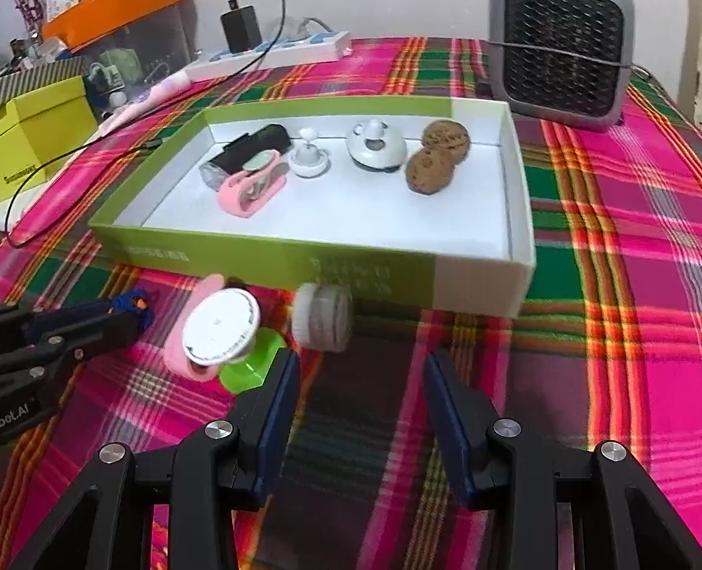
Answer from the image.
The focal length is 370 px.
Work out how far point (459, 491) is from point (345, 106). I need it in mm. No need to be exact. 241 millimeters
Report the depth value at point (459, 491). I need it in mm. No need to be exact. 71 millimeters
Is point (164, 419) less than 310 millimeters away from where the picture was taken? Return a boolean. True
How far does the camera sit from point (345, 106)? I need it in mm. No need to be exact. 237 millimeters
How long would a straight line from point (72, 311) to point (164, 419) be? I need it in mm. No need to be exact. 77 millimeters
